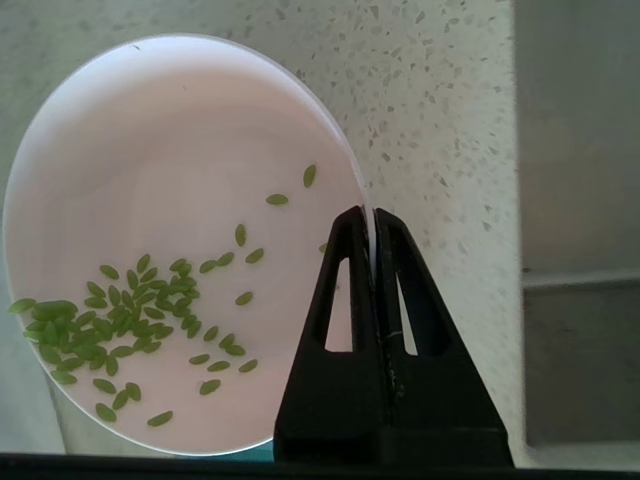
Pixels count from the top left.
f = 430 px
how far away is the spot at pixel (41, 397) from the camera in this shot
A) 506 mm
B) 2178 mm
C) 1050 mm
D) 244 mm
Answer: D) 244 mm
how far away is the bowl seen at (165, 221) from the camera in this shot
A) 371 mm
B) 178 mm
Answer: B) 178 mm
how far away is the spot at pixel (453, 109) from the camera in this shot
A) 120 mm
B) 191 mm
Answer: B) 191 mm
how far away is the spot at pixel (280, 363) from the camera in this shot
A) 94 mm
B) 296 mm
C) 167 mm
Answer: C) 167 mm
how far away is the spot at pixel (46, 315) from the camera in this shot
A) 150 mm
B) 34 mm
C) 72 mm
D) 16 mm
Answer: A) 150 mm
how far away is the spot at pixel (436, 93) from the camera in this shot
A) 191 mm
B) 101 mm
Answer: A) 191 mm
